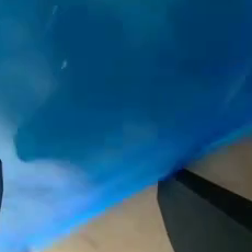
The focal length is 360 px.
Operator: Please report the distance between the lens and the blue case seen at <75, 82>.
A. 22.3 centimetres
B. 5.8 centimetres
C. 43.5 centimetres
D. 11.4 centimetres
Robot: D. 11.4 centimetres
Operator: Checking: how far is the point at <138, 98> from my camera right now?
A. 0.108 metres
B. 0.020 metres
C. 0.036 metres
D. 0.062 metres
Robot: A. 0.108 metres
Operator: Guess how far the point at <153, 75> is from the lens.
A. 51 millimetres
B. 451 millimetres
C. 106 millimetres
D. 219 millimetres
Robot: C. 106 millimetres
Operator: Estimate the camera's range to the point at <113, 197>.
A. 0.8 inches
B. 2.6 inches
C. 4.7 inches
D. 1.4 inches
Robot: C. 4.7 inches
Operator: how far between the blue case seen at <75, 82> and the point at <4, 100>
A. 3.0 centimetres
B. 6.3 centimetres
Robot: A. 3.0 centimetres
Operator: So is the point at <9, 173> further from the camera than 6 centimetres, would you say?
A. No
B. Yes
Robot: B. Yes
